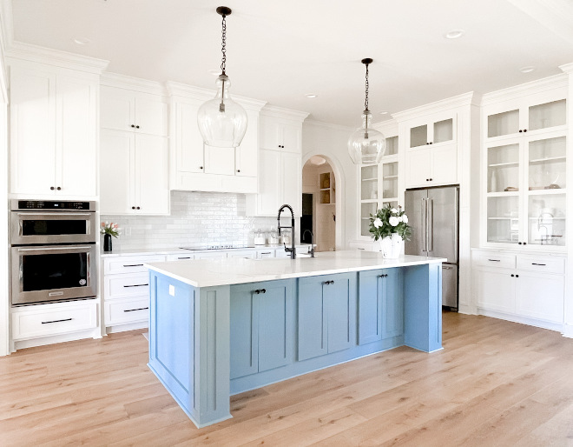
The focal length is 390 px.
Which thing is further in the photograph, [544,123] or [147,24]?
[544,123]

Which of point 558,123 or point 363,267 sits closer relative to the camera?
point 363,267

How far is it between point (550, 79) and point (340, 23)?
2915 mm

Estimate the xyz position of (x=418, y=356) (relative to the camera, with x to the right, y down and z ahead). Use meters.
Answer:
(1.21, 1.21, 3.61)

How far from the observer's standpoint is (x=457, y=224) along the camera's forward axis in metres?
5.34

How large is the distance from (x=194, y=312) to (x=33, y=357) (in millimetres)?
2158

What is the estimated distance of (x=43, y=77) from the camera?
3867 mm

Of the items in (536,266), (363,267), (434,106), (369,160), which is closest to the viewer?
(363,267)

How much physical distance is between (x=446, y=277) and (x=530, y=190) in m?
1.52

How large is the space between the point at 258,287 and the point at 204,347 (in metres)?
0.62

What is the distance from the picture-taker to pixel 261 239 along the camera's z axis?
577cm

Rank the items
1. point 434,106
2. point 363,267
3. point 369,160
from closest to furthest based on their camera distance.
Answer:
point 363,267 → point 369,160 → point 434,106

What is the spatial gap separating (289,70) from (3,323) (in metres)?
3.78

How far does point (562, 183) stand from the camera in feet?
15.1

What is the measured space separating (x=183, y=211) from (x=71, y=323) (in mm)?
1952

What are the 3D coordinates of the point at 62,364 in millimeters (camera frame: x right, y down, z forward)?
(-1924, 1209, 3375)

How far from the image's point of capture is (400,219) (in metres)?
3.70

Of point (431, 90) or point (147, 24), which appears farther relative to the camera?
point (431, 90)

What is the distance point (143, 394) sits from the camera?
2809 millimetres

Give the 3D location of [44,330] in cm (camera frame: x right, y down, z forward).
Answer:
(-235, 104, 383)

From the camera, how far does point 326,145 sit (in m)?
6.85

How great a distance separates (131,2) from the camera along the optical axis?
9.79 feet

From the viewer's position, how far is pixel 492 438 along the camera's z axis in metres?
2.28
